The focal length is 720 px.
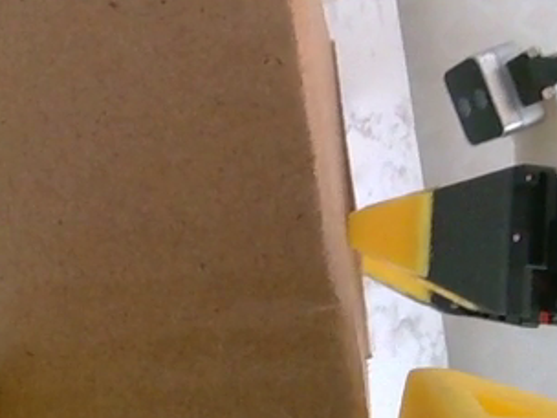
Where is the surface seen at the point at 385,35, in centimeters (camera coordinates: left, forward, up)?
(-9.1, 62.9, 15.0)

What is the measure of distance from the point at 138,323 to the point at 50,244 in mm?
15

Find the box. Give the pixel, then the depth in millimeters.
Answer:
(123, 198), 86 millimeters

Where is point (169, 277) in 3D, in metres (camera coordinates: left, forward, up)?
(0.013, 0.086, -0.008)

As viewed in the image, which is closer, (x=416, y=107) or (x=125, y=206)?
(x=125, y=206)

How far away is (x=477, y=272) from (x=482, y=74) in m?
0.100

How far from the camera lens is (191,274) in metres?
0.086

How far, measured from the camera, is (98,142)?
0.282ft

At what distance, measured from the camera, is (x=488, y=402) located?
3.33 inches

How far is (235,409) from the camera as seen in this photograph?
0.087 meters

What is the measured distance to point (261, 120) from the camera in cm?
8.3

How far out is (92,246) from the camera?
8.7cm

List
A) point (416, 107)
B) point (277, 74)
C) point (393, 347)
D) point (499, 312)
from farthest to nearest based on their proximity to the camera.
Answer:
point (416, 107) > point (393, 347) > point (499, 312) > point (277, 74)

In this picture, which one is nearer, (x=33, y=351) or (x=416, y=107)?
(x=33, y=351)

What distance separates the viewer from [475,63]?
1.135ft

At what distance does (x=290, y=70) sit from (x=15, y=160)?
0.119 feet

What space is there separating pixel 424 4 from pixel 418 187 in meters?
0.181

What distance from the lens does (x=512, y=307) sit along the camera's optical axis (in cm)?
30.0
